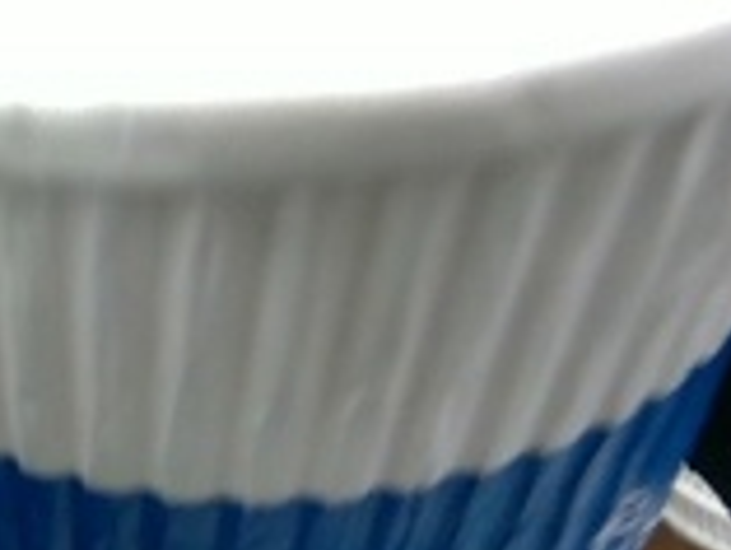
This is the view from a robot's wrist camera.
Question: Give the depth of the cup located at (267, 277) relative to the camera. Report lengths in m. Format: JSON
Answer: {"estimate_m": 0.051}

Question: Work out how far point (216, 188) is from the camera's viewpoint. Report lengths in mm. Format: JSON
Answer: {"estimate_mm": 48}

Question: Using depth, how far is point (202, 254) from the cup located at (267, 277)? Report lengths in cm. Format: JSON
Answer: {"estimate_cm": 0.4}

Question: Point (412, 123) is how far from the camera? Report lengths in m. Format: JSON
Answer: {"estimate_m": 0.049}

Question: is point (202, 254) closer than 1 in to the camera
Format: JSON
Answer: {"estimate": false}

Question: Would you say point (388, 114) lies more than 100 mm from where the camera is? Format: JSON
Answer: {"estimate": false}

